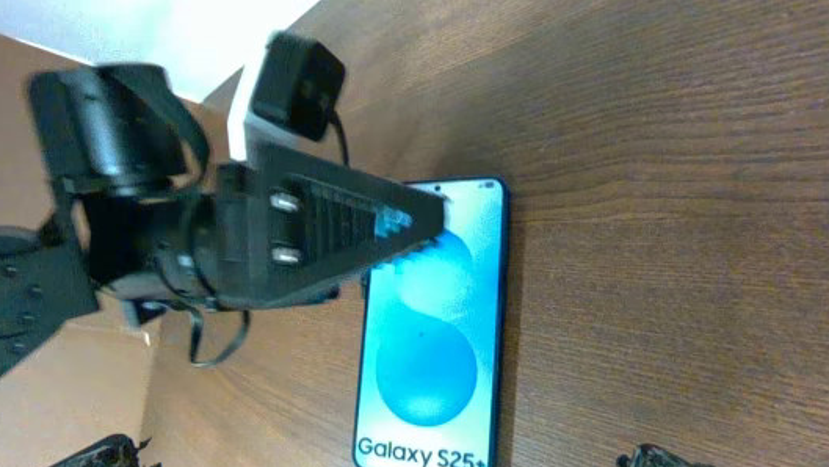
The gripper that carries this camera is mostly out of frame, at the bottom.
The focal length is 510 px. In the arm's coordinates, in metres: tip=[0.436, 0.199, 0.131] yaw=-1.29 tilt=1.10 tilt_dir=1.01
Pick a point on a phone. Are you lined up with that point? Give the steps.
Phone: pixel (425, 430)
Where the gripper would land if lowered vertically: (708, 453)
Gap right in the picture ≈ -0.130 m
Gap up in the picture ≈ 0.008 m
Picture right, in the arm's axes = (cos(yaw), sin(yaw)) = (cos(-1.29), sin(-1.29)) = (0.277, -0.961)
Picture up, in the arm's axes = (-sin(yaw), cos(yaw)) = (0.961, 0.277)
Move = gap right · picture right + gap up · picture up = -0.130 · (0.277, -0.961) + 0.008 · (0.961, 0.277) = (-0.028, 0.127) m
Goal = tip + move = (0.436, 0.199) + (-0.028, 0.127) = (0.408, 0.326) m
Length of the move = √((-0.028)² + 0.127²) = 0.130 m
Lined up (within 0.02 m)? 0.130 ≥ 0.02, so no
